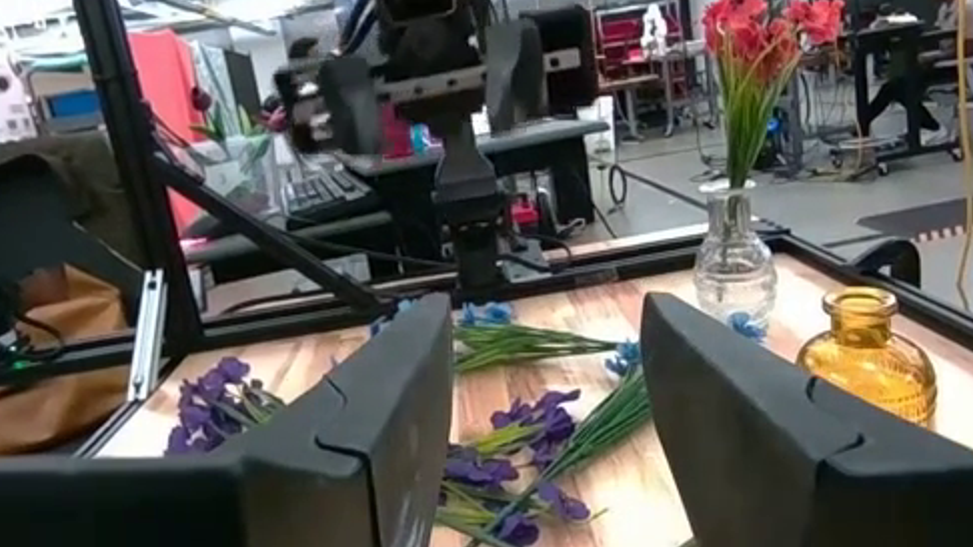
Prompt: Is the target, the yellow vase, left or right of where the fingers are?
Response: right

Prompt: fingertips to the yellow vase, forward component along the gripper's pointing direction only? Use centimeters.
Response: approximately 18.0 cm

